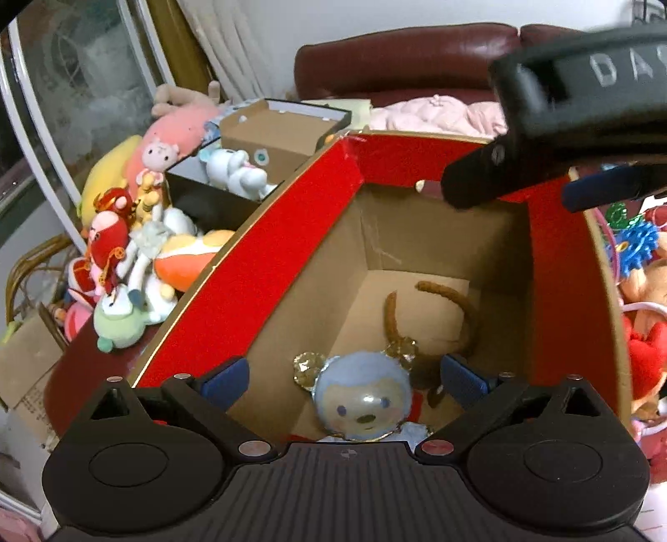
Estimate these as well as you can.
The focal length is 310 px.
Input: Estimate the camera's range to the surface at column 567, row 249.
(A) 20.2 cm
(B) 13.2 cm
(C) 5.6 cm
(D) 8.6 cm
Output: (A)
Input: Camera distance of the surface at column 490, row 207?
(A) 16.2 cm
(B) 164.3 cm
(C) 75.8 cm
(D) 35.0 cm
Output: (D)
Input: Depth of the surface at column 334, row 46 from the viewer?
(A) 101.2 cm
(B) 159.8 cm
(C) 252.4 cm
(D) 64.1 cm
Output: (A)
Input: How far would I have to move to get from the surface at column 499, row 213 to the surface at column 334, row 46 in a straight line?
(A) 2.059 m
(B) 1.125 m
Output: (B)
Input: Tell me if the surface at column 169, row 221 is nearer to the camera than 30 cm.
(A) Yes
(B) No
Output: (B)
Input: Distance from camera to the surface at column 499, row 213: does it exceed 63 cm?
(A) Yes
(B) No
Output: (B)
